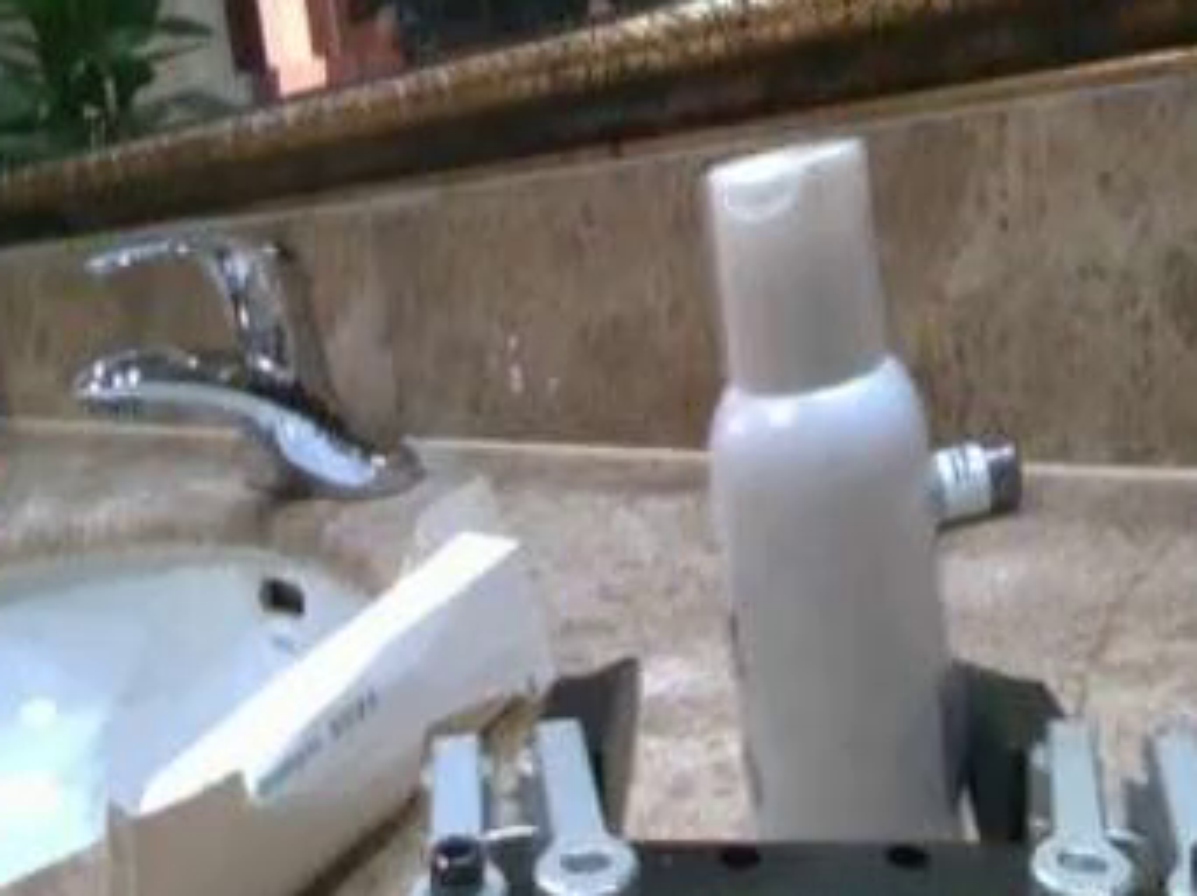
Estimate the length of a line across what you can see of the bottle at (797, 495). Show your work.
True size ≈ 3.9 cm
Edges: (713, 502), (937, 485)
Size in pixels = sqrt((937 - 713)^2 + (502 - 485)^2) = 225 px
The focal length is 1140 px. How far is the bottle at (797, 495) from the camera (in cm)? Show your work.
Distance = focal length * true size / size in pixels = 1140 * 3.9 / 225 = 19.8 cm
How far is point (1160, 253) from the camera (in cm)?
46.0
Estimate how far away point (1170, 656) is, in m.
0.347
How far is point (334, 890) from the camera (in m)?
0.324
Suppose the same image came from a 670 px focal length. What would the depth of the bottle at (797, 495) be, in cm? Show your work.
Distance = focal length * true size / size in pixels = 670 * 3.9 / 225 = 11.6 cm
